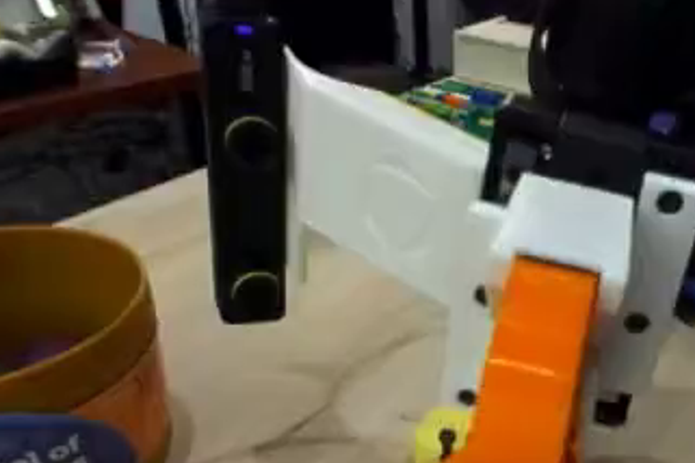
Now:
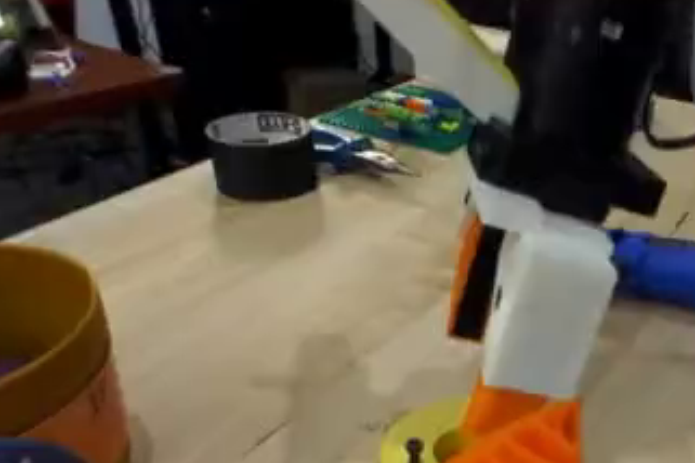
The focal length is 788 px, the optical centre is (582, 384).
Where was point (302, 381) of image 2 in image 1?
[338, 369]
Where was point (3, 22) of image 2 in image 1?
[56, 13]
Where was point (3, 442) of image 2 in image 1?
[52, 418]
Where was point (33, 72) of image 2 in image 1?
[83, 62]
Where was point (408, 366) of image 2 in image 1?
[442, 358]
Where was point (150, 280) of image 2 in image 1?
[193, 266]
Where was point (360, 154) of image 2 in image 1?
hidden
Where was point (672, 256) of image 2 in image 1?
out of view
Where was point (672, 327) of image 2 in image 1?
out of view
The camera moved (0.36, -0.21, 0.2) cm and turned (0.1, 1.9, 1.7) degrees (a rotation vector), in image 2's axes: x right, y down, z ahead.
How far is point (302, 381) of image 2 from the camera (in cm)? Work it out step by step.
Same point in image 1: (338, 369)
Lens distortion: small
With the camera's turn undone = (338, 369) rotated by (-0.1, -1.9, -1.7) degrees = (309, 378)
Disparity in x = 309 - 302 = 7 px, too small to triangulate
Estimated depth ≈ 47.0 cm
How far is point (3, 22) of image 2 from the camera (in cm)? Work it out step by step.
Same point in image 1: (56, 13)
Lens distortion: small
With the camera's turn undone = (56, 13) rotated by (-0.1, -1.9, -1.7) degrees = (7, 23)
Disparity in x = 7 - 3 = 4 px, too small to triangulate
Estimated depth ≈ 131.2 cm
